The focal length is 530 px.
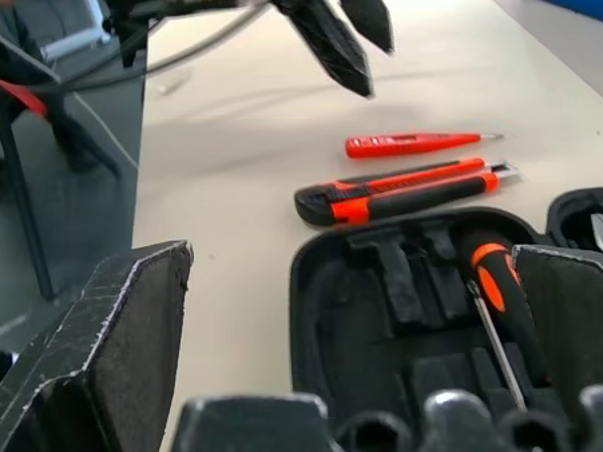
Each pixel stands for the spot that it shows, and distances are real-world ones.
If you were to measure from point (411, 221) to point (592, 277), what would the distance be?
236 millimetres

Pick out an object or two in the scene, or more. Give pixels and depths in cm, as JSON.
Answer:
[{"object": "case", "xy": [358, 293], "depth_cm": 29.9}]

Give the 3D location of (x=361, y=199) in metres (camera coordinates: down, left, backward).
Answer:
(-0.017, -0.039, -0.344)

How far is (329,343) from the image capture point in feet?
0.896

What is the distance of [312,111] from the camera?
0.458 metres

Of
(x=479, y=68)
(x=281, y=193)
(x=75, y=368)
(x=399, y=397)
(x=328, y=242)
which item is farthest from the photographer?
(x=479, y=68)

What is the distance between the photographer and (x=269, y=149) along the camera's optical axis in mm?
424

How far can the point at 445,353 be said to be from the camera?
26.3cm

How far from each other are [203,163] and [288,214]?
9.6 cm

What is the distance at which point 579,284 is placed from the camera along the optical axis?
0.077 meters

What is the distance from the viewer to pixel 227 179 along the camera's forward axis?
1.319ft

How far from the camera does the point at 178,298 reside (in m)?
0.096

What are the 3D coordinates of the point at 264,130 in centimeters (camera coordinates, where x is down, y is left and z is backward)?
(-7.9, 3.0, -44.5)

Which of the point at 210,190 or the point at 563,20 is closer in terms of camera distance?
the point at 210,190

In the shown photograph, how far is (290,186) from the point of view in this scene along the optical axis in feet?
1.268

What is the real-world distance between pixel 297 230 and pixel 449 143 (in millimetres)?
138

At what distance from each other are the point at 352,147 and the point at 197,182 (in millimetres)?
119

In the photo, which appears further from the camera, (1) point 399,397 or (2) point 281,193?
(2) point 281,193
